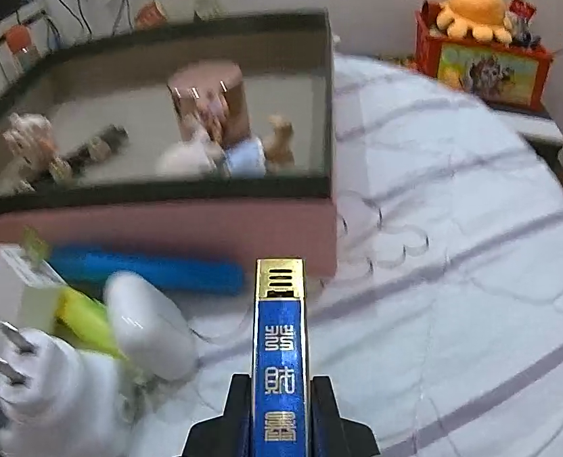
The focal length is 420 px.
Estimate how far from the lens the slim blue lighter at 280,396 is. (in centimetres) In this image, the depth of the slim blue lighter at 280,396 is roughly 9.9cm.
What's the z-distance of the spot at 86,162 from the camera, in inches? The camera is separated from the spot at 86,162 by 10.9in.
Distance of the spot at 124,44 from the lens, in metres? From the viewpoint of this photo, the spot at 124,44 is 0.353m away.
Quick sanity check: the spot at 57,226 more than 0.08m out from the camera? yes
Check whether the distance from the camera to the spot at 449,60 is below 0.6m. no
